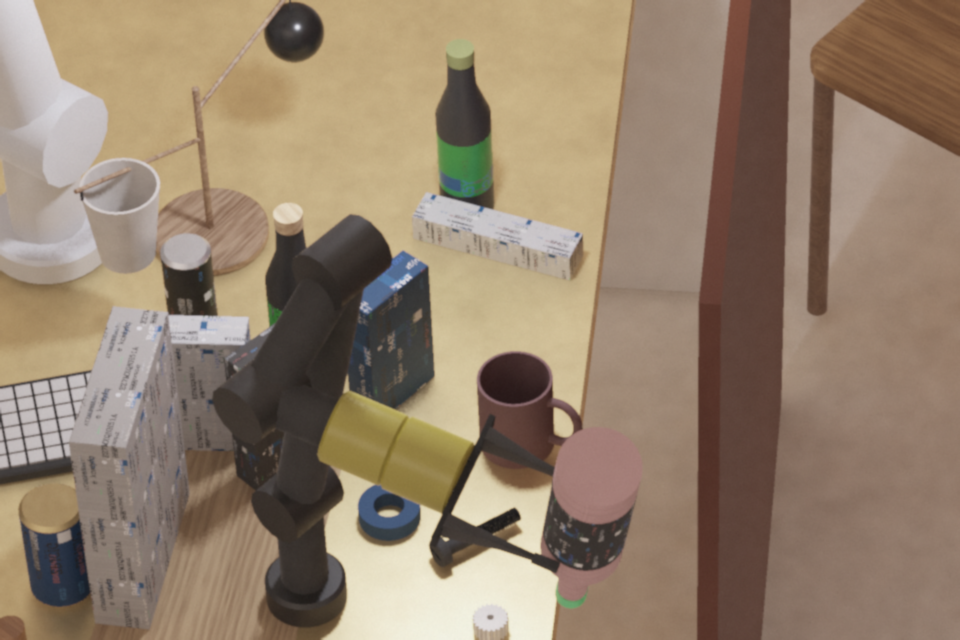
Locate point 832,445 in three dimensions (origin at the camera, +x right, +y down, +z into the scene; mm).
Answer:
(463, 165, 5809)

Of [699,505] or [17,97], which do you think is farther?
[17,97]

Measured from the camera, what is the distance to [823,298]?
595.3 centimetres

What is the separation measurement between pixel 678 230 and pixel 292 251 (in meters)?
1.46

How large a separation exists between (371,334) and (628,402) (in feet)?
4.54

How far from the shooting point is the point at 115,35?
5.06 meters

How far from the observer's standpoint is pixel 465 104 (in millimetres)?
4717

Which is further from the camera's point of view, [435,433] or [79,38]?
[79,38]

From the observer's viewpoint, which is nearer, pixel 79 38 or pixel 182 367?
pixel 182 367

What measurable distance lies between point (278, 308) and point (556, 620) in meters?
0.45

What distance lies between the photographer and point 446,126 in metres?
4.73

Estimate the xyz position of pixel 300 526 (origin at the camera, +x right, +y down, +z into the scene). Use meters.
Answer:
(-0.175, 0.202, 4.320)

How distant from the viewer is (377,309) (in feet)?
14.81

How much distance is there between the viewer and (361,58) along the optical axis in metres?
5.02

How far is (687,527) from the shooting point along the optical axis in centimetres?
571.8

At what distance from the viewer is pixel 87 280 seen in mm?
4788

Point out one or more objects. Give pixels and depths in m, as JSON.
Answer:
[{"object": "box", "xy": [498, 236], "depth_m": 4.764}]

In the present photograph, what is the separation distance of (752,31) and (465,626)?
0.67m
